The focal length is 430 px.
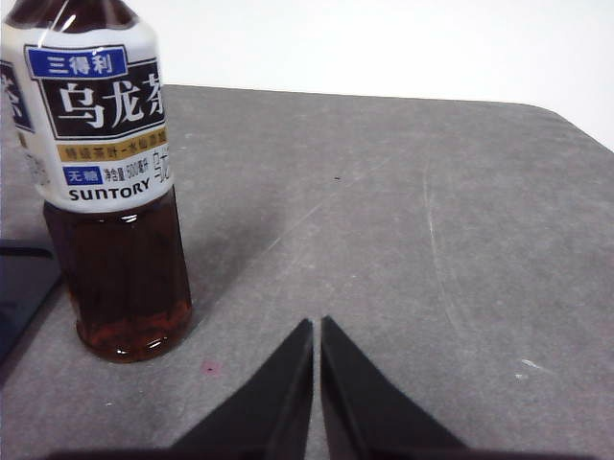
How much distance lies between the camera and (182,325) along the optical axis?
0.822ft

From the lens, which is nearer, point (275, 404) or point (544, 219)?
point (275, 404)

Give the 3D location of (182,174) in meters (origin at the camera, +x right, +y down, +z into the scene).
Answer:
(-0.129, -0.053, 0.424)

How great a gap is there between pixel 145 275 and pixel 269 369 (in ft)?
0.463

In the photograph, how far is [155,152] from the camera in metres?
0.188

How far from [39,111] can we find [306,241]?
0.706 ft

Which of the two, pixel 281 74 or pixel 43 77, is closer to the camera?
pixel 43 77

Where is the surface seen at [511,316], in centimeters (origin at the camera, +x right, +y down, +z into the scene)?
(13.2, 5.9, 29.2)

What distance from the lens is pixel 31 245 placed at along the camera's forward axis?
1.016 ft

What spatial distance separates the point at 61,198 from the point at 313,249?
191mm

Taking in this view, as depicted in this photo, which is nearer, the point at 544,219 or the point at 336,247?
the point at 336,247

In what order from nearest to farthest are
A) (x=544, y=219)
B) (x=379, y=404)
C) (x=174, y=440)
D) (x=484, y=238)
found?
(x=379, y=404) → (x=174, y=440) → (x=484, y=238) → (x=544, y=219)

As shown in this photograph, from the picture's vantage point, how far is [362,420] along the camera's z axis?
0.073m

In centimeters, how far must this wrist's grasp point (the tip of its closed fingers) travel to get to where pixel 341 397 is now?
3.9

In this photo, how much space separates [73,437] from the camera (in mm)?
203

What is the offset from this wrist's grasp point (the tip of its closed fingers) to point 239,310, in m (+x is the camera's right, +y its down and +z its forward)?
(-0.050, 0.023, 0.156)

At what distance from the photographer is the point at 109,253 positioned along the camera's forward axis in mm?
198

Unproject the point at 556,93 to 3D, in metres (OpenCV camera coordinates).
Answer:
(0.387, -0.217, 0.696)

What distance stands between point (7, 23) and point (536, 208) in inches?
16.60

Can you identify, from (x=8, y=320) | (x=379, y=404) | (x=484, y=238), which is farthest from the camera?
(x=484, y=238)

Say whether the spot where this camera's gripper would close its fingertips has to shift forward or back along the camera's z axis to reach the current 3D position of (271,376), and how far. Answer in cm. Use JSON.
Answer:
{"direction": "back", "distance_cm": 3.5}

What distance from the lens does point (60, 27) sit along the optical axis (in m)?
0.152

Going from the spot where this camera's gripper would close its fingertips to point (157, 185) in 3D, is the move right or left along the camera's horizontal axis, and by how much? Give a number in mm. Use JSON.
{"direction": "left", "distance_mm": 72}

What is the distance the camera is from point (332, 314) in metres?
0.281

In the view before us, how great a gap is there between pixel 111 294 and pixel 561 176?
47.1cm

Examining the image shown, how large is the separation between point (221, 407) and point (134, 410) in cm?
16.8

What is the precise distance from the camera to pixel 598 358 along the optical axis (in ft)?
0.873
